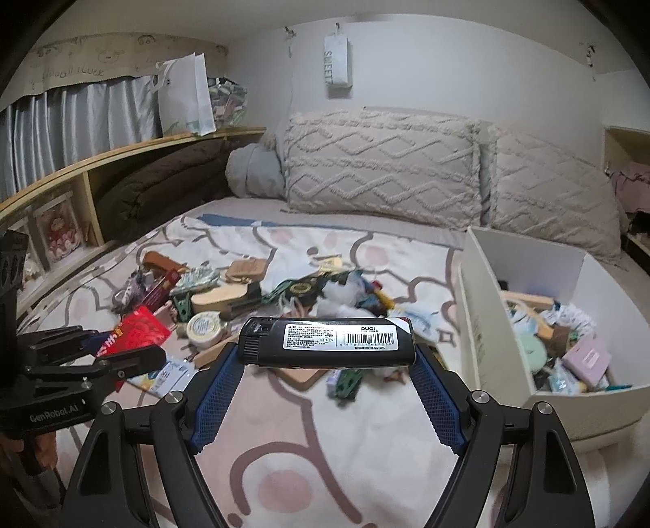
Of the white box at pixel (535, 264) and the black lighter at pixel (327, 340), the one sitting further away is the white box.
Of pixel (289, 94) and pixel (412, 353), the more remote from the camera is pixel (289, 94).
The z-distance from the camera to pixel (408, 391) is 23.5 centimetres.
Measured from the camera, pixel (454, 186) is 67.1 centimetres away.
Taking depth into account, pixel (289, 94) and pixel (373, 387) are 140.9 centimetres apart.
Of pixel (403, 348) and pixel (536, 243), the more remote from the camera is pixel (536, 243).
